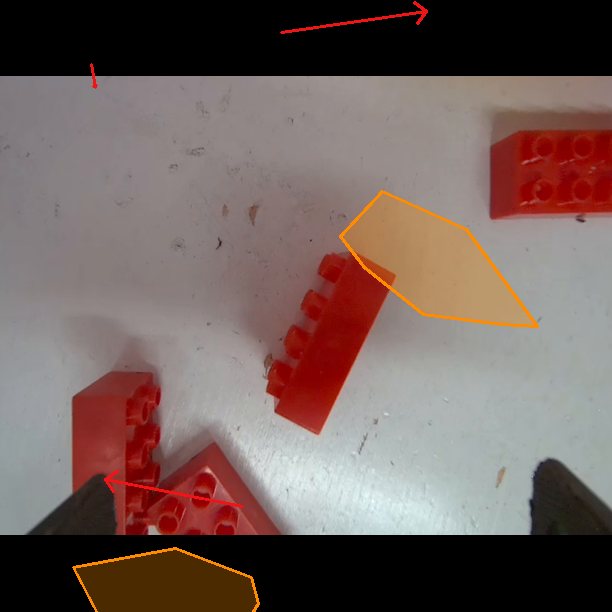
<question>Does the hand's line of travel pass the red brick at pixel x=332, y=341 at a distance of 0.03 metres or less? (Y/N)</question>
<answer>Y</answer>
